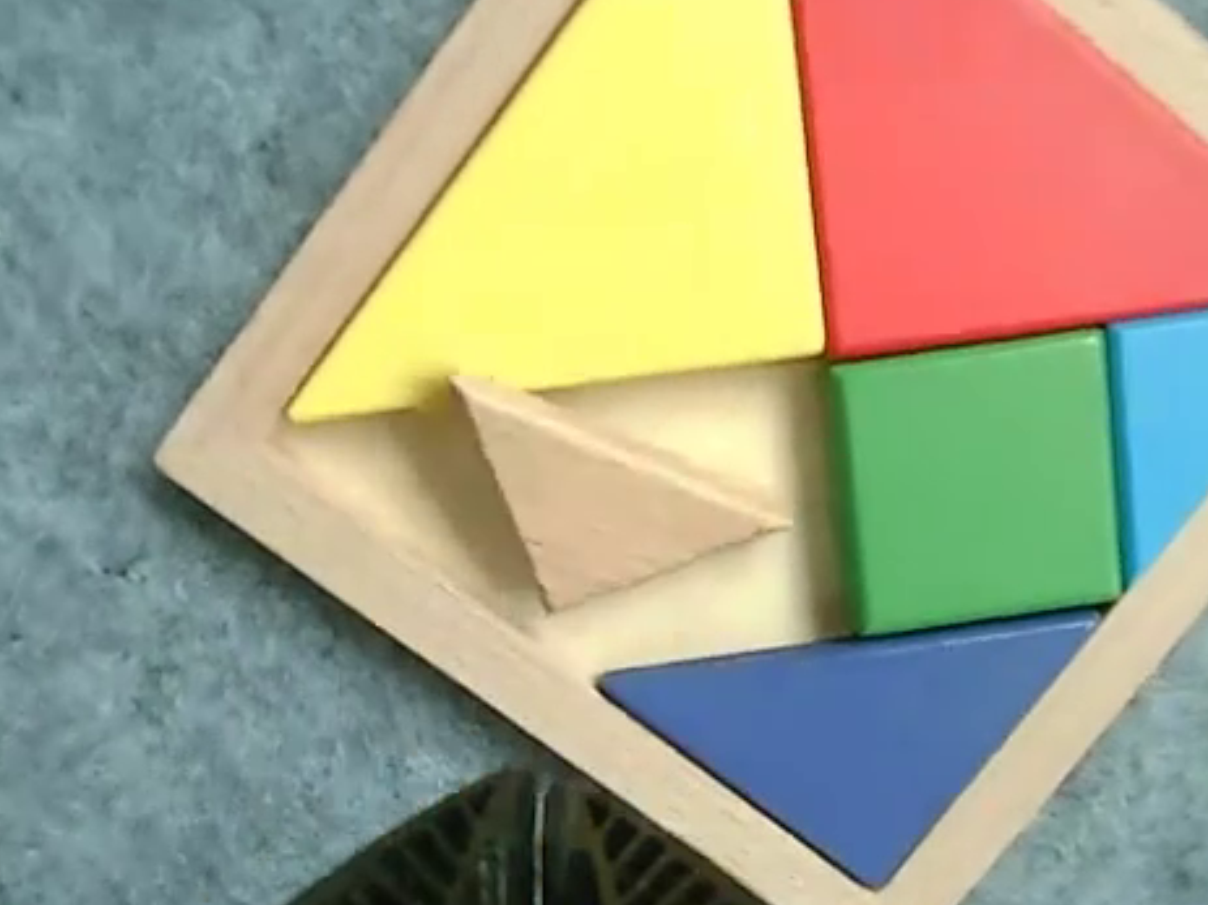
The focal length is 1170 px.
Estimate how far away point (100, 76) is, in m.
0.147
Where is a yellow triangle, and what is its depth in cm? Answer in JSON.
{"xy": [627, 230], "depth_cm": 14.3}
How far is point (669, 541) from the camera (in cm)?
15.2
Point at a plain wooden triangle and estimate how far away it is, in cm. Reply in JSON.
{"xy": [611, 512], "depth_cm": 15.1}
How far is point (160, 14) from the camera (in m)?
0.146
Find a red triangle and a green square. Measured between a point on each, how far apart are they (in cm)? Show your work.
Red triangle: pixel (1011, 191), depth ≈ 14.3 cm
Green square: pixel (977, 507), depth ≈ 14.8 cm
Offset across the image ≈ 3.8 cm
Depth offset = 14.8 − 14.3 = 0.5 cm
Straight-line distance = √(offset across the image² + depth offset²) = √(3.8² + 0.5²) = 3.8 cm
